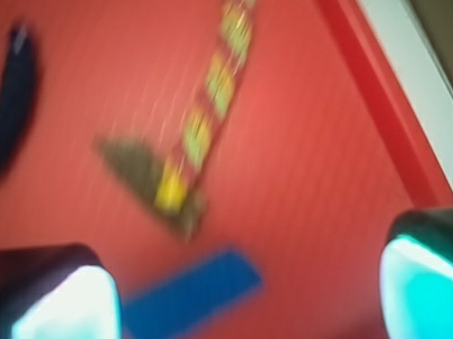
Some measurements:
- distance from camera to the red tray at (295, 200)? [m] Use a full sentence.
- The camera sees the red tray at (295, 200) at a depth of 0.21 m.
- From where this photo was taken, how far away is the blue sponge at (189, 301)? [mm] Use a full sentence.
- The depth of the blue sponge at (189, 301) is 196 mm.
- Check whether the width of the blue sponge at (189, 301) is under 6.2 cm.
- Yes
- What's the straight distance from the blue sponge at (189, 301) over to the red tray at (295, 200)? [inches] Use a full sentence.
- distance from the blue sponge at (189, 301) to the red tray at (295, 200) is roughly 3 in
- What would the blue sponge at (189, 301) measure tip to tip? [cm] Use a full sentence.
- Taking its longest dimension, the blue sponge at (189, 301) measures about 8 cm.
